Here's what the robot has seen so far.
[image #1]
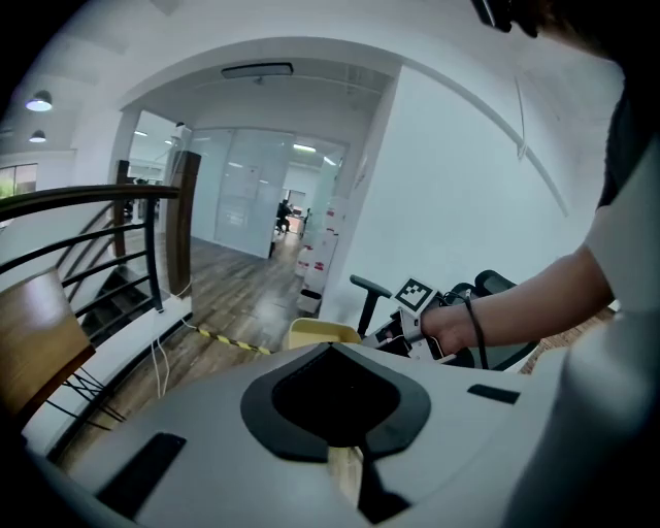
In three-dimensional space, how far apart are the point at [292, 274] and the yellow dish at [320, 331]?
8 ft.

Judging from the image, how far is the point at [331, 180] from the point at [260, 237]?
6 ft.

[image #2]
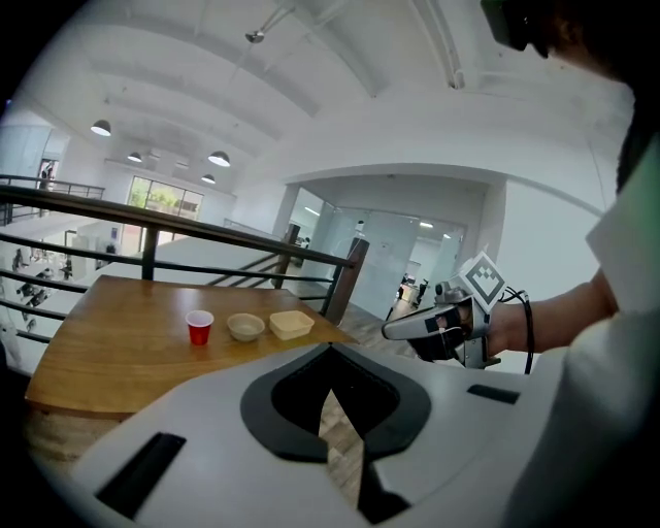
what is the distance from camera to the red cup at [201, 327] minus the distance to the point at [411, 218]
-9 ft.

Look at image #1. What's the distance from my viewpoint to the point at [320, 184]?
9 ft.

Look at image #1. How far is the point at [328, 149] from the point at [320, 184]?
2 ft.

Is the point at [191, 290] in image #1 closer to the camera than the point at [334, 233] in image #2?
Yes.

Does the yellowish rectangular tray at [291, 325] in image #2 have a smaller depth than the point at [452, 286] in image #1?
Yes.

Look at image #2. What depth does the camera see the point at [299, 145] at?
9 ft.

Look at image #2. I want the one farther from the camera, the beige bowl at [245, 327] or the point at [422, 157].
The point at [422, 157].

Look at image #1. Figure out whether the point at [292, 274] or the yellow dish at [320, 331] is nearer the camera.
The yellow dish at [320, 331].

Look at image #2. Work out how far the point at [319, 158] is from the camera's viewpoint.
7 ft.

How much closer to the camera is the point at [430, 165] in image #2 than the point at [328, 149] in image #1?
4 ft.

